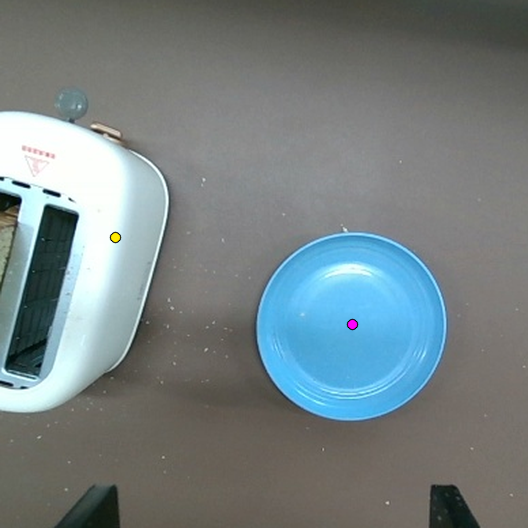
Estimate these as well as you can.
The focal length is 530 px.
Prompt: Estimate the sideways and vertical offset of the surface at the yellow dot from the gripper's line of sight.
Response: left: 13.4 cm, up: 8.6 cm

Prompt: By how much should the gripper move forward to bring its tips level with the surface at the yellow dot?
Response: roughly 23.2 cm

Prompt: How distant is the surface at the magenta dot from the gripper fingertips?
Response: roughly 40.4 cm

